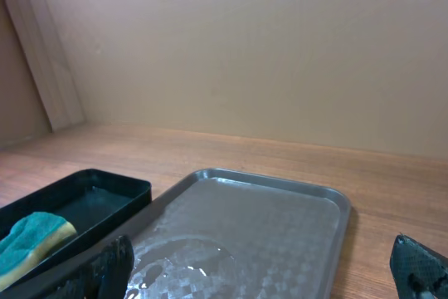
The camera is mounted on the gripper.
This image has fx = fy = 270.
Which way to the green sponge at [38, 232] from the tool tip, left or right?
left

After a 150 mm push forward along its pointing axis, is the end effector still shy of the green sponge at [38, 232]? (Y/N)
Y

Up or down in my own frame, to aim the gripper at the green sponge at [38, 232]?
down

